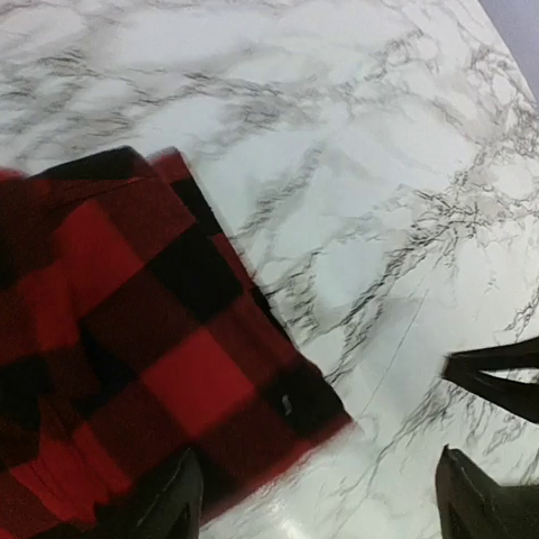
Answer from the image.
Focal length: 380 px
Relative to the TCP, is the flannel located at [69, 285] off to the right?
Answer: no
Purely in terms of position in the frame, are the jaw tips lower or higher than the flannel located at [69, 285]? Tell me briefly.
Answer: In the frame, the jaw tips appear lower than the flannel located at [69, 285].
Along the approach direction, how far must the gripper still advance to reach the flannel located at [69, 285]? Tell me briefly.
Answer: 8.2 cm ahead.
